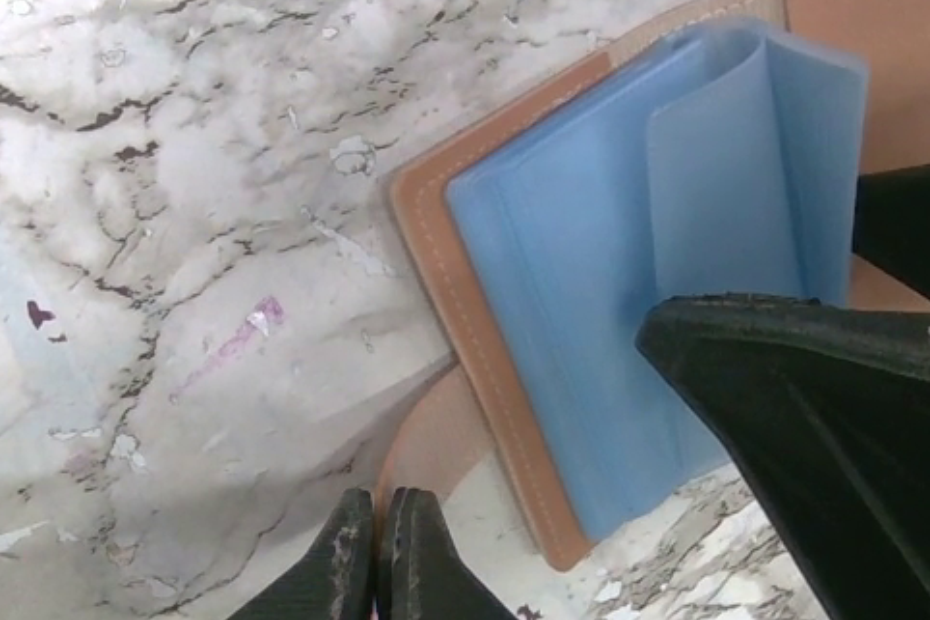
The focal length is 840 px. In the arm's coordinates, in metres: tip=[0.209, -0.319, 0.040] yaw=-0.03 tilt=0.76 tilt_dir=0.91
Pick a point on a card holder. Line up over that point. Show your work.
Card holder: pixel (672, 190)
Going straight down, the gripper lands at: (332, 462)
Gap right in the image ≈ 0.071 m
Gap up in the image ≈ 0.053 m
Image right, in the arm's axes = (cos(yaw), sin(yaw)) = (cos(-0.03), sin(-0.03)) = (1.000, -0.030)
Image up, in the arm's axes = (-sin(yaw), cos(yaw)) = (0.030, 1.000)
Move = gap right × image right + gap up × image up = 0.071 × (1.000, -0.030) + 0.053 × (0.030, 1.000) = (0.073, 0.051) m
New position = tip + move = (0.209, -0.319) + (0.073, 0.051) = (0.282, -0.268) m
Length of the move = √(0.073² + 0.051²) = 0.089 m
Lined up to begin with (within 0.02 m)? 0.089 ≥ 0.02, so no
